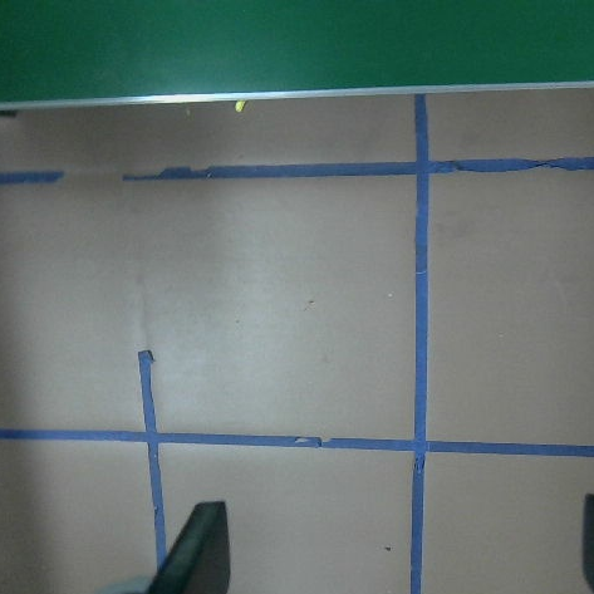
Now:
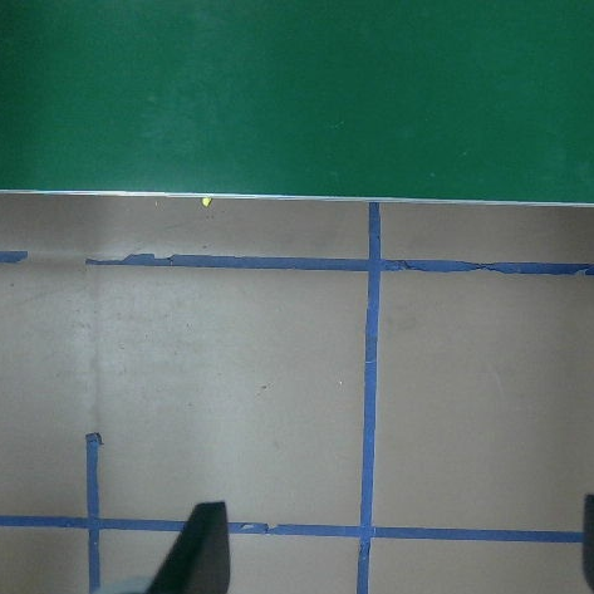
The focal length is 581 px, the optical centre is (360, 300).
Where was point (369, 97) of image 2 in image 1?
out of view
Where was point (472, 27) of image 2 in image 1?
out of view
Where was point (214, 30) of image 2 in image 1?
out of view
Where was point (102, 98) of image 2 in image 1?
out of view
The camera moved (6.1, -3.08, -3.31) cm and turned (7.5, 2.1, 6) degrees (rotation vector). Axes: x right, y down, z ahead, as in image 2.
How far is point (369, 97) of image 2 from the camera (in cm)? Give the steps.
Match in image 1: out of view, so can't triangulate
Depth: about 42.1 cm
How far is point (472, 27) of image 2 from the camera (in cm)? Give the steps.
Match in image 1: out of view, so can't triangulate
Depth: about 41.7 cm
